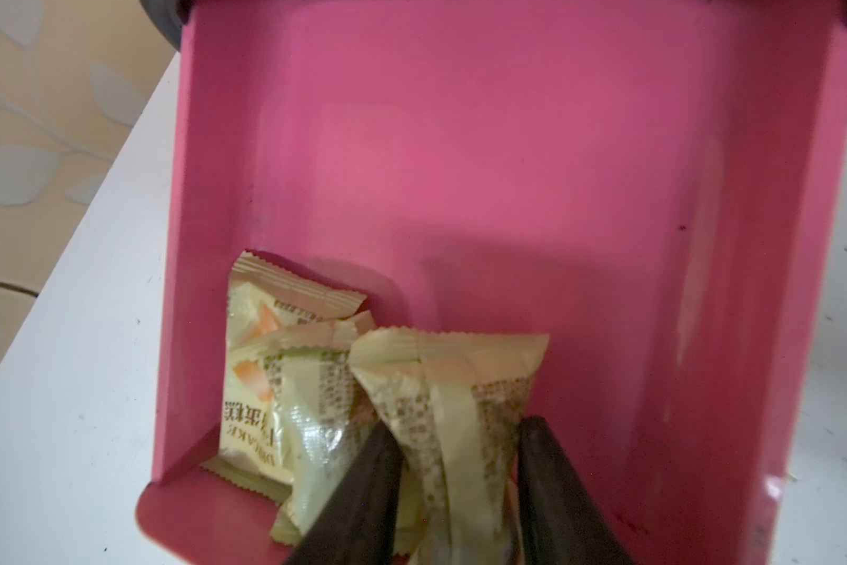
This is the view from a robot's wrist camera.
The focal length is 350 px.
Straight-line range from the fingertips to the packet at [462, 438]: 0.9 inches.
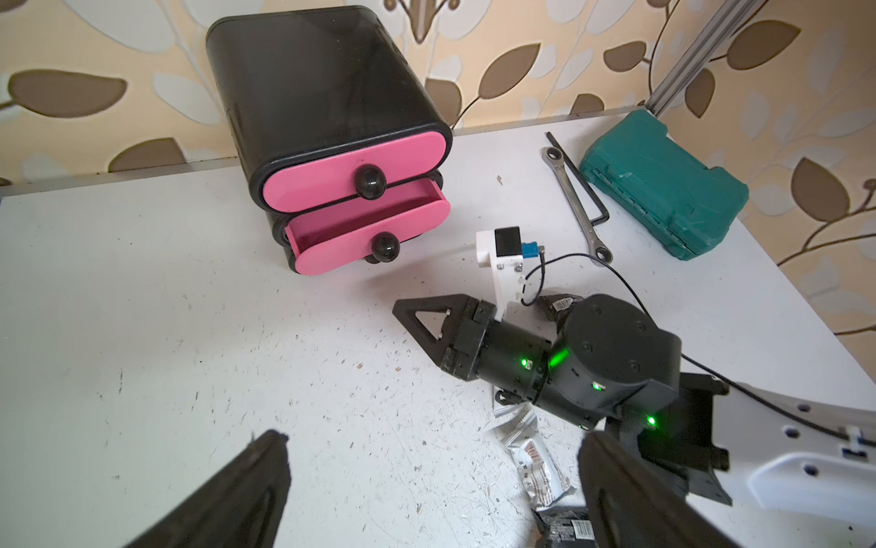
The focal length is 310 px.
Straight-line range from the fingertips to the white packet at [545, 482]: 11.8 inches.
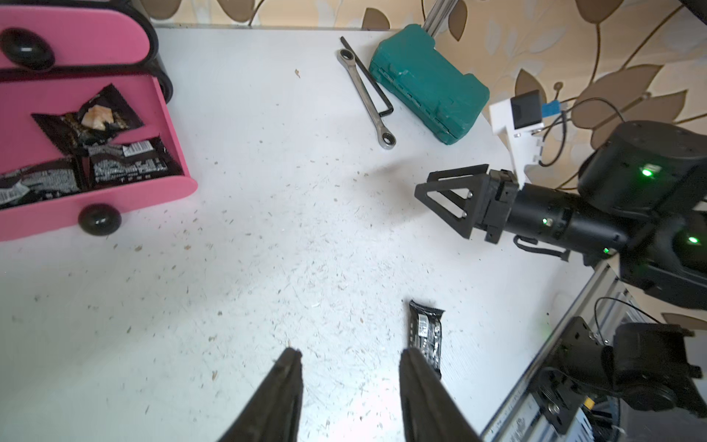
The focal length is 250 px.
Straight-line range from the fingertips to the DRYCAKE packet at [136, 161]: 12.4 inches.
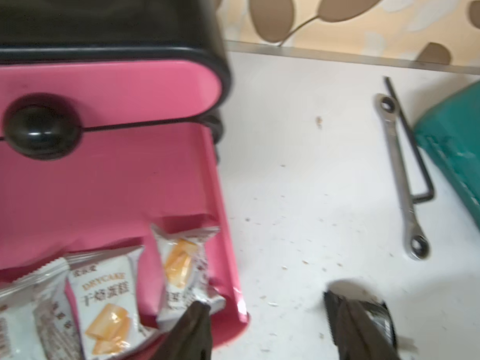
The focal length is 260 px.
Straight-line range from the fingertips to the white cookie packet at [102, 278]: 6.1 inches.
